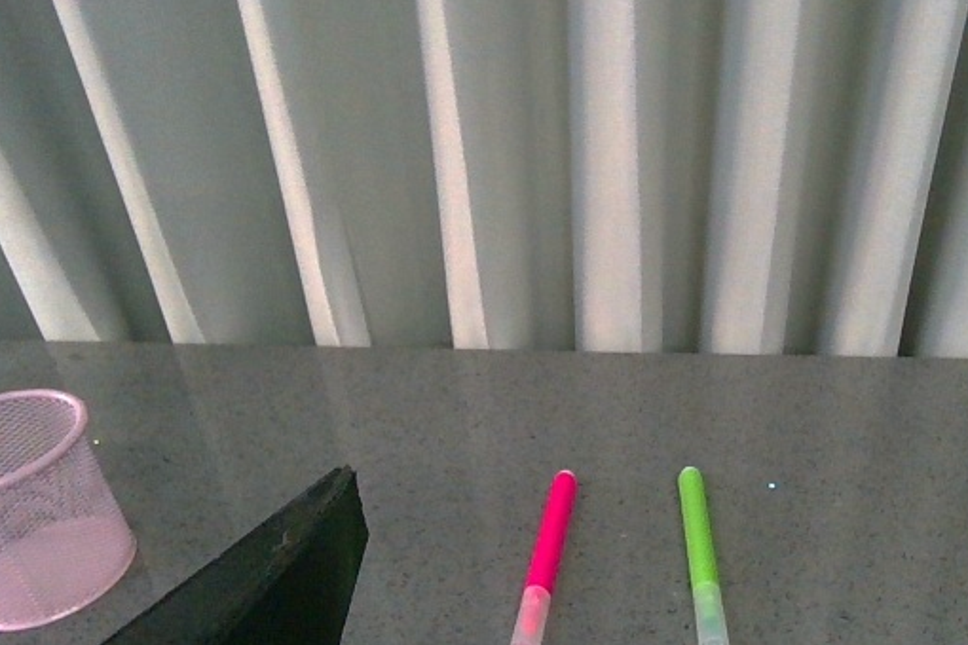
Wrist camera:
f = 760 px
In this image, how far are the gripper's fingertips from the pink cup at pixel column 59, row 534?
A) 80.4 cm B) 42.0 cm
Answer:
B) 42.0 cm
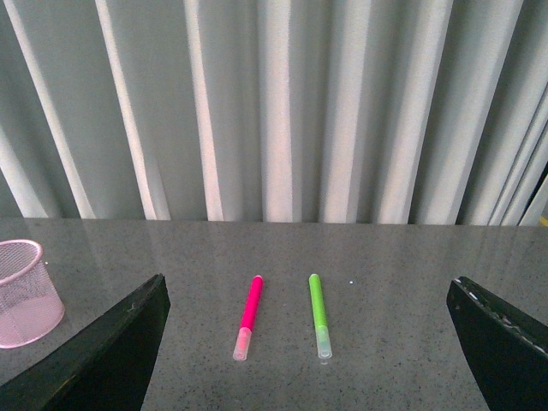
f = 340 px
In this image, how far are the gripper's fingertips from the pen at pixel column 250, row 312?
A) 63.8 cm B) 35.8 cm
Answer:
B) 35.8 cm
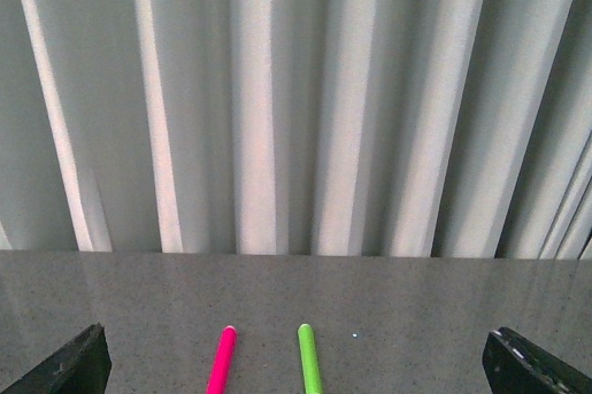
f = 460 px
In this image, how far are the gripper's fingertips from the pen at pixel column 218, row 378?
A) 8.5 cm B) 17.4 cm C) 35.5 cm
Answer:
C) 35.5 cm
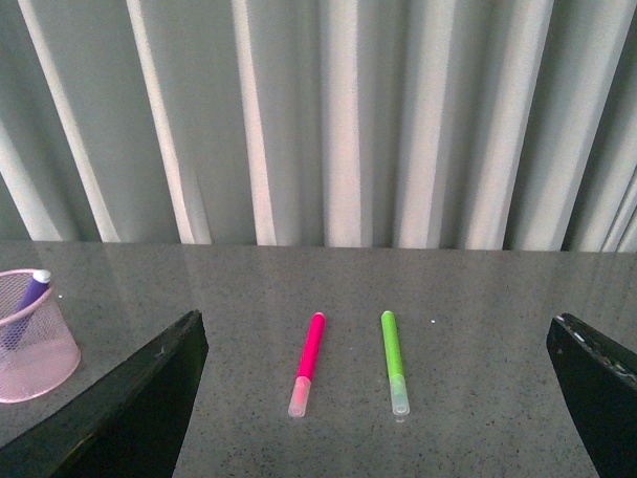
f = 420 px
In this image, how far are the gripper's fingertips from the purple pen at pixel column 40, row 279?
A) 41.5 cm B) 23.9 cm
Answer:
A) 41.5 cm
